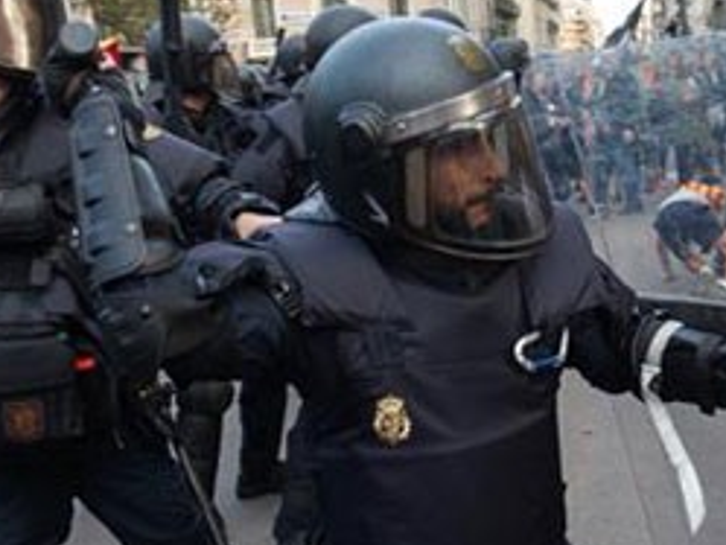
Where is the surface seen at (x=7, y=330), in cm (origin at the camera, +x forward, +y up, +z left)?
(211, -11, 66)

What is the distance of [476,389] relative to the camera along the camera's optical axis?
1.64 metres

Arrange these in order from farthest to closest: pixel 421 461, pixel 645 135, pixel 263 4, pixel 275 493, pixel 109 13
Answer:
pixel 263 4
pixel 109 13
pixel 275 493
pixel 645 135
pixel 421 461

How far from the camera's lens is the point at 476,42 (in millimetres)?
1757

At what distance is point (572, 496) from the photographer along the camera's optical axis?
13.1 feet

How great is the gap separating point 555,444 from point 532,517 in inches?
5.1

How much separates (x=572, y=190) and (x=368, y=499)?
780 mm

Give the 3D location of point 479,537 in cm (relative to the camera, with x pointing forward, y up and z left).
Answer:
(162, -40, -18)

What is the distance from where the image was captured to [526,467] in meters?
1.67

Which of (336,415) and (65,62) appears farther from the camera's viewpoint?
(65,62)

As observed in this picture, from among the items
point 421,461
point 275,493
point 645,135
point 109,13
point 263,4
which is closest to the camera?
point 421,461

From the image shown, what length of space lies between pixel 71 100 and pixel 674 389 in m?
1.29

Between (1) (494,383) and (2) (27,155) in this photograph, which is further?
(2) (27,155)

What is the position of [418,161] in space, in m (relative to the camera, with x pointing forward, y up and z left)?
(1.62, 0.16, -0.08)

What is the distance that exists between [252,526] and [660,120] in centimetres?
265

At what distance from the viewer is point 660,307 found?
5.77 ft

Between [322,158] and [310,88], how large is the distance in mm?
135

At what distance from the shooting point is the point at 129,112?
2403mm

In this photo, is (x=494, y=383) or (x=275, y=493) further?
(x=275, y=493)

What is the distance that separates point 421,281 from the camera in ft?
5.52

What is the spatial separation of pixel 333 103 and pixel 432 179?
203 mm

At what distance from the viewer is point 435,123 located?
1611 mm

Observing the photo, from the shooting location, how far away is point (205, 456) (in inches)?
158
